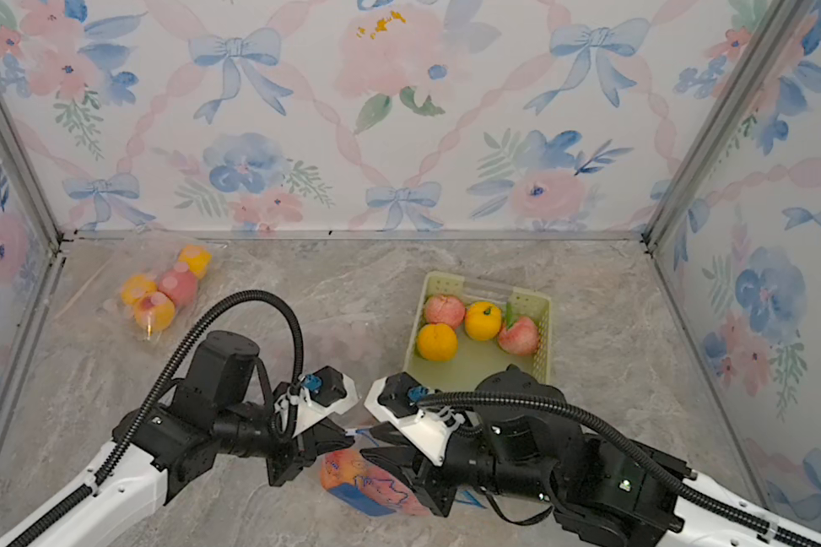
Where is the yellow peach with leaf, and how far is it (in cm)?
(483, 321), 104.0 cm
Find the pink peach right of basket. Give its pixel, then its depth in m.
(521, 338), 1.007 m
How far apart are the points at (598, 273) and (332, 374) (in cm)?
74.4
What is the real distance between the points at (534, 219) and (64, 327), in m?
0.91
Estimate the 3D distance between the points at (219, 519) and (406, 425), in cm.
42.7
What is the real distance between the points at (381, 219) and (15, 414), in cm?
73.4
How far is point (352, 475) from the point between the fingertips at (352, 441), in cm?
6.9
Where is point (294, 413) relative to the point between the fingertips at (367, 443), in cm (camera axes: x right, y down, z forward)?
-7.7, -4.0, -4.0
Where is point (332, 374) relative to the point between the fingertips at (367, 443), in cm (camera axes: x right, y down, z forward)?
-3.9, -7.9, -3.7
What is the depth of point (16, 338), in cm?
113.9
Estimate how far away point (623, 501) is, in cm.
48.5
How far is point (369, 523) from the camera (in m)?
0.88
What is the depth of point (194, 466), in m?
0.58
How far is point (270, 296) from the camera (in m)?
0.58
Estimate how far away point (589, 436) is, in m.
0.55
